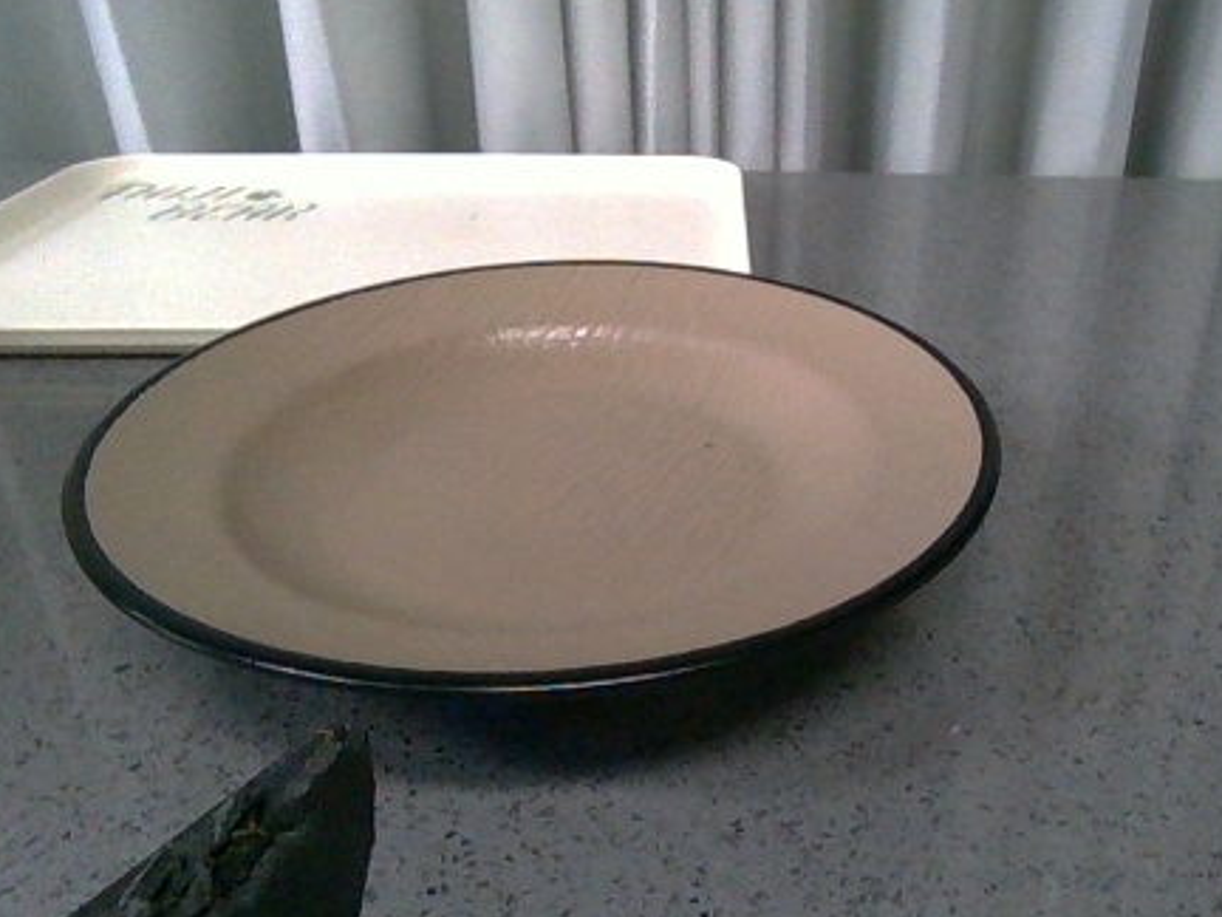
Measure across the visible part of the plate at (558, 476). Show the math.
Real size ≈ 21.2 cm
Edges: (69, 476), (997, 476)
Apparent size = 997 - 69 = 928 px
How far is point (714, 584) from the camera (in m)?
0.276
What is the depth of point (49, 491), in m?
0.349
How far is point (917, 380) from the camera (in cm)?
30.9
